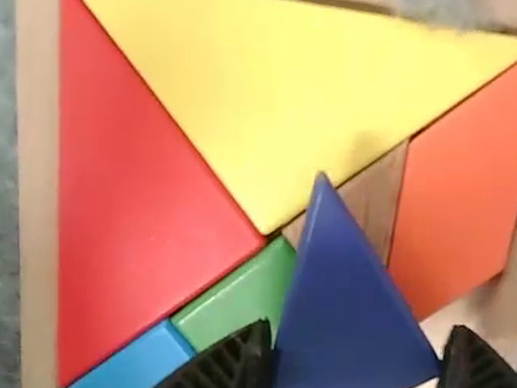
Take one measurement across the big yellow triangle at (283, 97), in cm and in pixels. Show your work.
Physical span ≈ 4.7 cm
Opposite edges: (262, 232), (299, 2)
Span in the image = √((299 - 262)² + (232 - 2)²) = 233 px
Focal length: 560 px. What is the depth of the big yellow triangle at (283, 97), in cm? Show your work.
Depth = focal length × physical span / span in the image = 560 × 4.7 / 233 = 11.3 cm
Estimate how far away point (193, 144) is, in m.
0.120
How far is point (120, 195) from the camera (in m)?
0.125
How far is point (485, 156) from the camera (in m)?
0.115
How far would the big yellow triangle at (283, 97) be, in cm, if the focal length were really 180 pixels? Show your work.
Depth = focal length × physical span / span in the image = 180 × 4.7 / 233 = 3.6 cm
